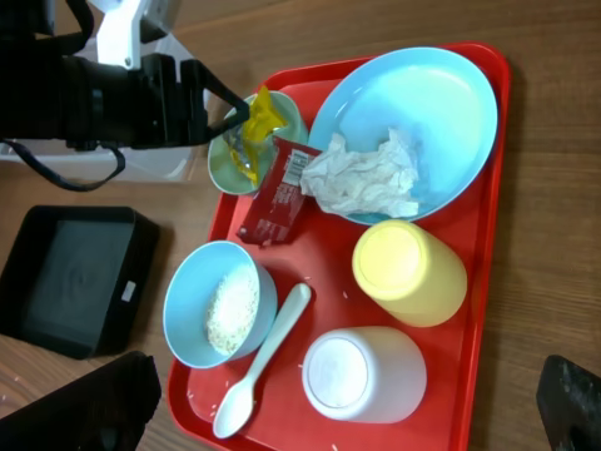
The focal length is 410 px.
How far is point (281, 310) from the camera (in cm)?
39.2
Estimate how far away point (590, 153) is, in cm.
32.4
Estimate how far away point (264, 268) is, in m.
0.399
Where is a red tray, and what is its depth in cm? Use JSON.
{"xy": [288, 427], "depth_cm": 35.7}
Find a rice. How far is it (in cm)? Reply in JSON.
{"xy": [236, 300], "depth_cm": 41.3}
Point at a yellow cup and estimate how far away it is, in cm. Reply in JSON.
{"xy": [411, 274], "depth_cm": 26.3}
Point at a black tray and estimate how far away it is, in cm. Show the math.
Position in the image: (65, 298)
Endpoints: (50, 348), (97, 207)
Size in the image = √((97 − 50)² + (348 − 207)²) = 149 px
Actual size ≈ 19.6 cm
Depth = focal length × actual size / size in the image = 410 × 19.6 / 149 = 53.9 cm
